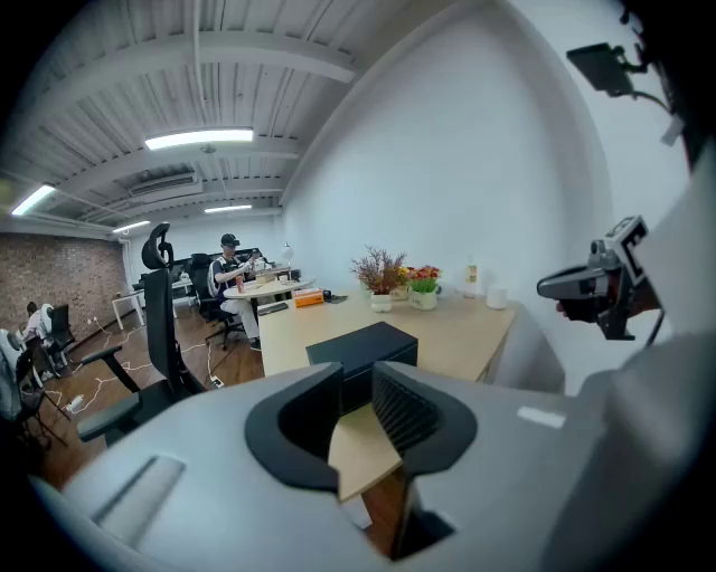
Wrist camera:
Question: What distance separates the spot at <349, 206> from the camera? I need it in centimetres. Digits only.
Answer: 175.3

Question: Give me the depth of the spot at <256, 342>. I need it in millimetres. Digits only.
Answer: 1788

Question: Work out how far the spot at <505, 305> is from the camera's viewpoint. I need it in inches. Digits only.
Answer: 23.6

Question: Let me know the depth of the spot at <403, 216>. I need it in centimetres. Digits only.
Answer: 119.5

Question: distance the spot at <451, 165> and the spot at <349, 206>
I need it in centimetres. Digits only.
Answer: 116.1

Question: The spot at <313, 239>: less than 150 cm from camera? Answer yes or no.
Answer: no

